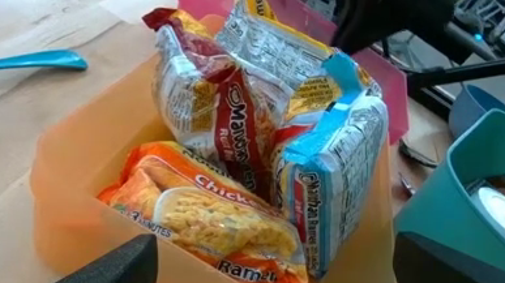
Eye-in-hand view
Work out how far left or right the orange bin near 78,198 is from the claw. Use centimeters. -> 7.5 cm left.
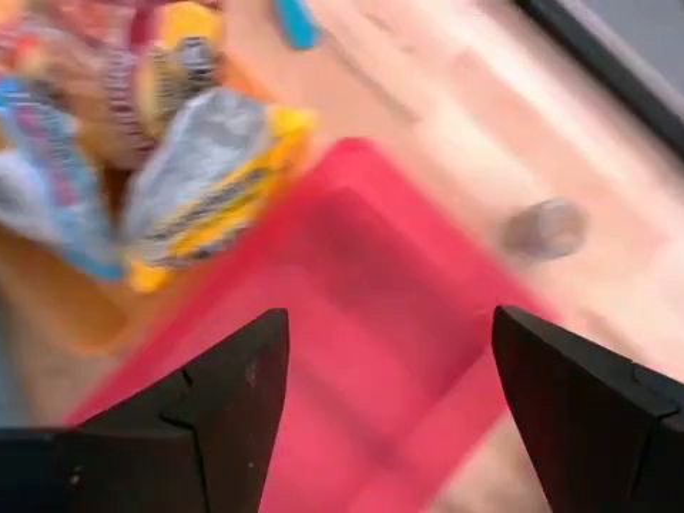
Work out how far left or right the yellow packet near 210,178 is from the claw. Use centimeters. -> 9.4 cm left.
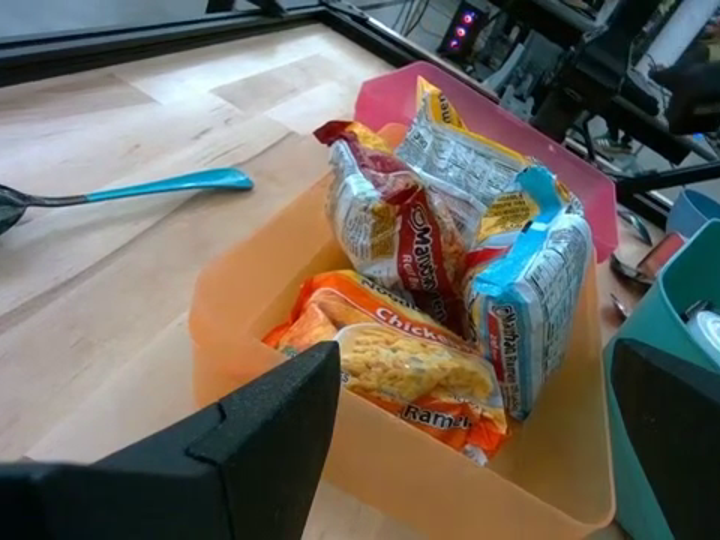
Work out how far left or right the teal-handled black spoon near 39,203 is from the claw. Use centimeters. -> 20.7 cm left.
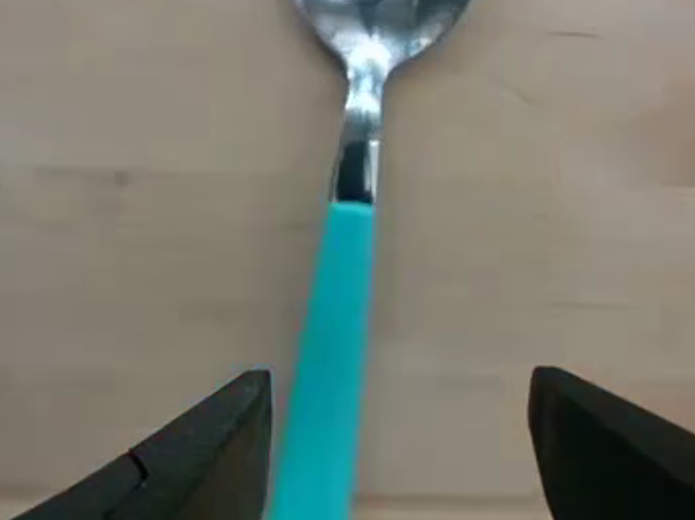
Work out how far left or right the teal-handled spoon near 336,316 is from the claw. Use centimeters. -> 1.2 cm left.
